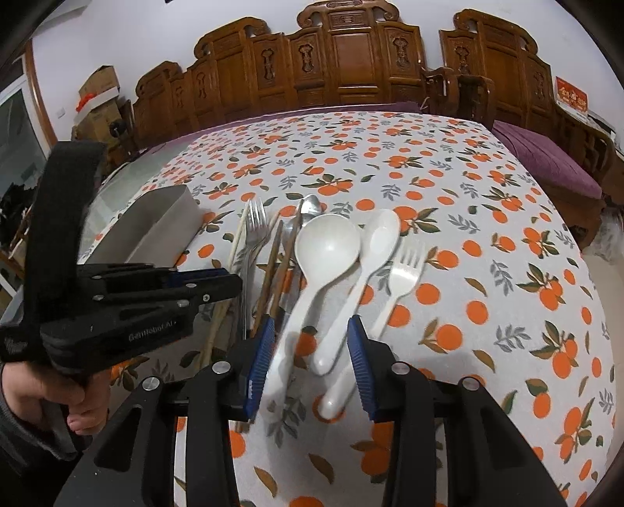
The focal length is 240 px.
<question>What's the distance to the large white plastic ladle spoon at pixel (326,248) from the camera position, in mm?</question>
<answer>208 millimetres.</answer>
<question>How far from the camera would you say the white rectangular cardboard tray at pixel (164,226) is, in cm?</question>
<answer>22.8 centimetres.</answer>
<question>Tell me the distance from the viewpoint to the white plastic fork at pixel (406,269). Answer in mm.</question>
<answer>187 millimetres.</answer>
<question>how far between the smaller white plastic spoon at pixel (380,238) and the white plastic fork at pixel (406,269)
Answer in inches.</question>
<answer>1.4 inches.</answer>
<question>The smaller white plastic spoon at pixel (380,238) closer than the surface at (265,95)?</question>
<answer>Yes.</answer>
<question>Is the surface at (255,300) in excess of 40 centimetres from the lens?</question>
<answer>No.</answer>
